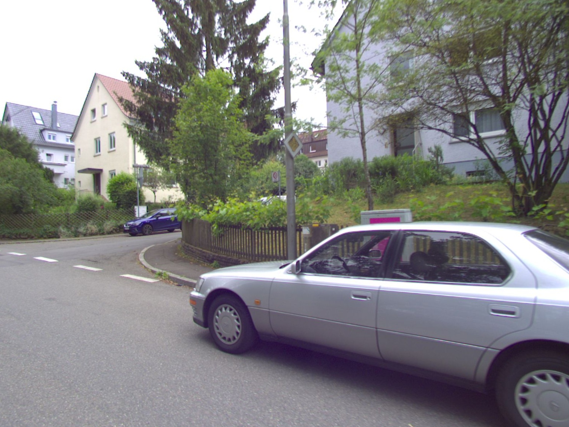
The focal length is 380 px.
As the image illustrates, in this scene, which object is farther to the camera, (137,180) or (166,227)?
(137,180)

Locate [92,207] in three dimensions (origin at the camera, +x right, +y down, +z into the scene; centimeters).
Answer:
(-1192, -37, 2270)

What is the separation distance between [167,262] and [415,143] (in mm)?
11342

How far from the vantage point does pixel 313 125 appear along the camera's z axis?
7.55 metres

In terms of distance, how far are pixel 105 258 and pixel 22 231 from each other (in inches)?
491

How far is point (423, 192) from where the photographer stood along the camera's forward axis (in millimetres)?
12462

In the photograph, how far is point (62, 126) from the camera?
157 feet

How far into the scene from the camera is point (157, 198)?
29770 millimetres

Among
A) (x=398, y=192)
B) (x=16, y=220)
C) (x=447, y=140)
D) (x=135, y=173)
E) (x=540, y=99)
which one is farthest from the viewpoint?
(x=135, y=173)

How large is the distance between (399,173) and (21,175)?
1987cm

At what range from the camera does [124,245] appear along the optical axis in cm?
1549

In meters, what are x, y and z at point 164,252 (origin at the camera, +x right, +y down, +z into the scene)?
(-4.15, 1.30, 12.82)

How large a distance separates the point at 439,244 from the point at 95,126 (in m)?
32.8

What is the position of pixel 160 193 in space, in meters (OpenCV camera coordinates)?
(-10.03, -1.55, 29.96)

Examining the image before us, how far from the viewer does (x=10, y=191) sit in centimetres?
2104

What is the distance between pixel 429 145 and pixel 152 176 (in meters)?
17.5

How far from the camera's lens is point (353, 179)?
15.3 m

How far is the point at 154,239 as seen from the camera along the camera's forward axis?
17.6 metres

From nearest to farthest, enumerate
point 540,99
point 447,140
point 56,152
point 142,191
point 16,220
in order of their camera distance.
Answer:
point 540,99 → point 447,140 → point 16,220 → point 142,191 → point 56,152

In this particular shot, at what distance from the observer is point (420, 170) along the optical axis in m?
13.2

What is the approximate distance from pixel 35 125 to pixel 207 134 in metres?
44.4

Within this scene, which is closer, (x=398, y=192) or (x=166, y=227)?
(x=398, y=192)

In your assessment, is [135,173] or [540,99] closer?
[540,99]
